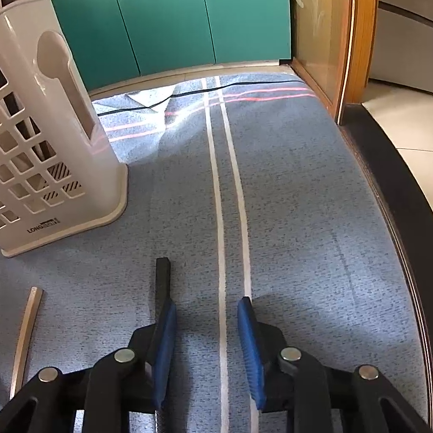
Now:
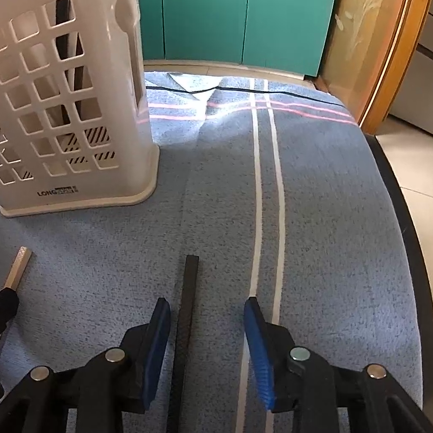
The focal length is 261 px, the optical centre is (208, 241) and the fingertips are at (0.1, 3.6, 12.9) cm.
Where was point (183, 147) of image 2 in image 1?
[147, 161]
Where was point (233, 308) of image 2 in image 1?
[204, 299]
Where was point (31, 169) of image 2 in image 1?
[15, 211]
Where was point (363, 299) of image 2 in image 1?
[336, 267]
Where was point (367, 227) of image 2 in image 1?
[329, 194]
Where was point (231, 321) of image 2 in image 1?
[204, 311]
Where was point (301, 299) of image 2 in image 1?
[270, 280]
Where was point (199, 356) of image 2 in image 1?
[178, 349]
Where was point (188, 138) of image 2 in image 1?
[151, 151]
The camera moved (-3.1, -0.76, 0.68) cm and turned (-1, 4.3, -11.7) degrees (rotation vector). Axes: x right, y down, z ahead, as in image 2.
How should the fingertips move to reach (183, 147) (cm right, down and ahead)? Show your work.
Match in image 1: (147, 161)
Lens distortion: small
Corrected for the turn = (147, 161) rotated by (1, -4.3, 11.7) degrees = (144, 141)
Shift in x = 144 - 183 = -39 px
Pixels from centre = 144 - 208 = -64 px
Depth = (focal length × move right - pixels from centre × move ahead) / shift = (261 × (-3.1) - (-64) × 0.68) / (-39) = (-809.1 - (-43.52)) / (-39) = -765.58 / (-39) = 19.6 cm
Right of the camera ≈ -2.0 cm
Down from the camera ≈ -7.4 cm
Offset = (right, down, depth) - fingertips = (-2.0, -7.4, 19.6) - (0.1, 3.6, 12.9) = (-2.1, -11.0, 6.7) cm
Between the fingers? no
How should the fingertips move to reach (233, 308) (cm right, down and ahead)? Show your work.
Match in image 1: (204, 299)
Lens distortion: small
Corrected for the turn = (204, 299) rotated by (1, -4.3, 11.7) degrees = (173, 291)
Shift in x = 173 - 233 = -60 px
Pixels from centre = 173 - 208 = -35 px
Depth = (focal length × move right - pixels from centre × move ahead) / shift = (261 × (-3.1) - (-35) × 0.68) / (-60) = (-809.1 - (-23.8)) / (-60) = -785.3 / (-60) = 13.1 cm
Right of the camera = (x - centre x) × depth / focal length = (233 - 208) × 13.1 / 261 = 1.3 cm
Down from the camera = (y - centre y) × depth / focal length = (308 - 241) × 13.1 / 261 = 3.4 cm
Offset = (right, down, depth) - fingertips = (1.3, 3.4, 13.1) - (0.1, 3.6, 12.9) = (1.2, -0.2, 0.2) cm
Between the fingers? yes
